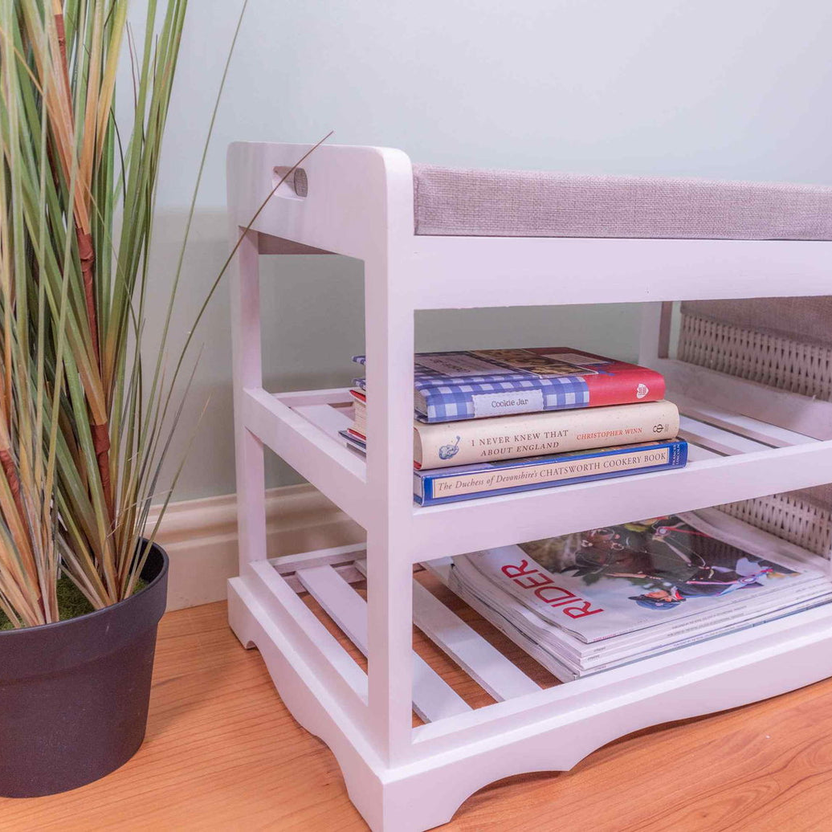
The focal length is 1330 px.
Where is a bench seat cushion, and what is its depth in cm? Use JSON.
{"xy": [733, 211], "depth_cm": 110.7}
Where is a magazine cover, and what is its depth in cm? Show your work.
Pixel: (639, 574)
Edges: (469, 581), (817, 568)
Size in pixels = √((817 - 469)² + (581 - 568)²) = 348 px
Physical size ≈ 34.4 cm
Distance from the camera = focal length · physical size / size in pixels = 1330 · 34.4 / 348 = 131.5 cm
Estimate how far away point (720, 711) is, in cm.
123.0
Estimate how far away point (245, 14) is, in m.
1.304
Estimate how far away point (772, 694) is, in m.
1.252
